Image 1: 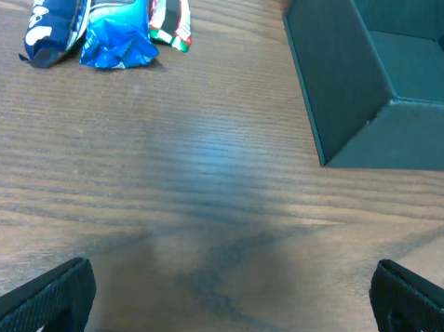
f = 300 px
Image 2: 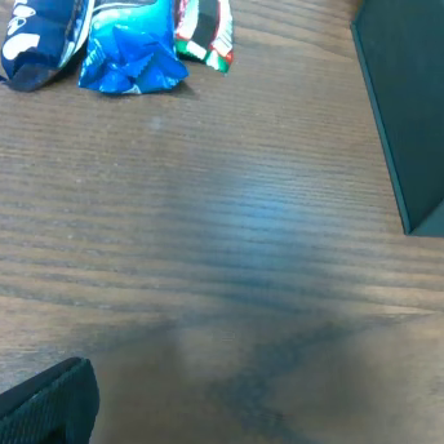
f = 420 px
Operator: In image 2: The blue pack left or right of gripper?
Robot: left
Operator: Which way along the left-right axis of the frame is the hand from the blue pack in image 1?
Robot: right
